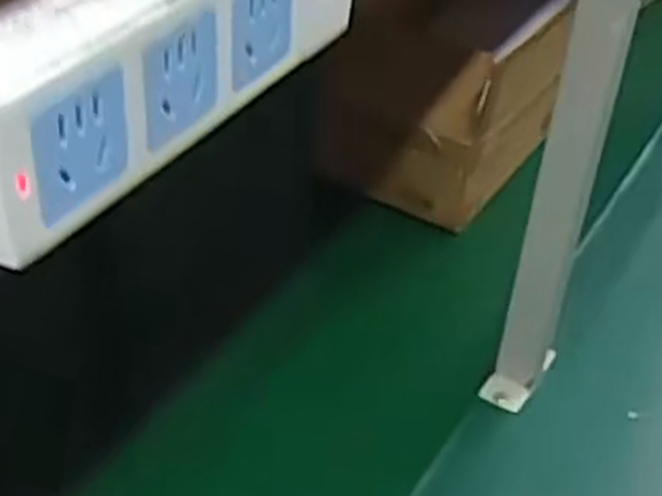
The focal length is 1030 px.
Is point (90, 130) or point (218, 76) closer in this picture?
point (90, 130)

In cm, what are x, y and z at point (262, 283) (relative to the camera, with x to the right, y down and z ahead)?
(-8.3, 4.2, 123.6)

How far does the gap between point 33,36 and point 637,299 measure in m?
1.053

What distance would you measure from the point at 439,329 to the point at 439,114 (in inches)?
13.87

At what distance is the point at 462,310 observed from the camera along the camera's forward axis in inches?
53.79

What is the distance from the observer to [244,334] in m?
1.259

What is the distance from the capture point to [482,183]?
123.2cm

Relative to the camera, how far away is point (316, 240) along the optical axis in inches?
48.37

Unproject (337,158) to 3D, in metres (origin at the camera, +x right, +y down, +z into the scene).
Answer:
(0.007, -0.101, 1.169)

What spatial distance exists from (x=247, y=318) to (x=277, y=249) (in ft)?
0.322

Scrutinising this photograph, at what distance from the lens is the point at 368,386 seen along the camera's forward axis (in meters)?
1.354

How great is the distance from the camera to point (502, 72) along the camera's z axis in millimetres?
1113

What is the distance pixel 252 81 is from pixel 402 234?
0.937m

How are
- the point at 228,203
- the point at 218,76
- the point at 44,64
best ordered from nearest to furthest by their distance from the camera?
1. the point at 44,64
2. the point at 218,76
3. the point at 228,203

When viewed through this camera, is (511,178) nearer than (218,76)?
No

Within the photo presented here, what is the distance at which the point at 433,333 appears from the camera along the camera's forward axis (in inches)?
53.59

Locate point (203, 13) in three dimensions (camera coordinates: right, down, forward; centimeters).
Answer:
(-3.6, -6.6, 29.2)

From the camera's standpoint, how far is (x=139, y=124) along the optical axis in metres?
0.285

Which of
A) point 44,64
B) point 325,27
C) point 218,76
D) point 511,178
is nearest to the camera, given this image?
point 44,64

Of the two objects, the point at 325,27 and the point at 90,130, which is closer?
the point at 90,130

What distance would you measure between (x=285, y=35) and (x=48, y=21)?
3.87 inches

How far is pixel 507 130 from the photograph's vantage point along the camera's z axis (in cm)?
119.2

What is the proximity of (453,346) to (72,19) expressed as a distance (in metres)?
1.163
